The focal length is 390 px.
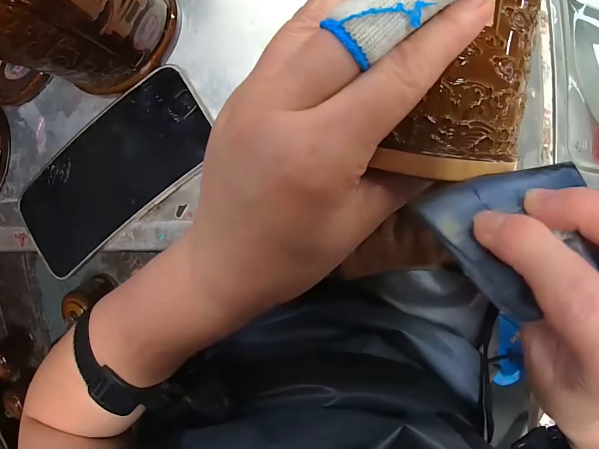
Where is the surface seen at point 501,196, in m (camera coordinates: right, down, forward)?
(0.075, -0.011, 0.132)

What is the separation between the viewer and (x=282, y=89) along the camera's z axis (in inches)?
4.69

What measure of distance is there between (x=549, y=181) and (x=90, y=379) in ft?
0.855

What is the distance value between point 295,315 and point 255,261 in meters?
0.195

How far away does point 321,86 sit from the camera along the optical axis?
0.376 feet

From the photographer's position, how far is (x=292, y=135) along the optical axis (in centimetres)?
11.7

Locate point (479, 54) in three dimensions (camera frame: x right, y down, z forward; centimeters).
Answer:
(6.3, -6.5, 12.4)

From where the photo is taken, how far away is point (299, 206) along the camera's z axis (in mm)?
126

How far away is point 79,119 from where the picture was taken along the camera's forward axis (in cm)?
24.7

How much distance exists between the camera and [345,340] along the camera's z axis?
30.4 cm

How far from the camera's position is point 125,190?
0.381 meters

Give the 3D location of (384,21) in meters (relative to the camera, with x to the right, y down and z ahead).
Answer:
(0.023, -0.061, 0.104)

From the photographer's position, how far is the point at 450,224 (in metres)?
0.130

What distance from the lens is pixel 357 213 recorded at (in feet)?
0.491
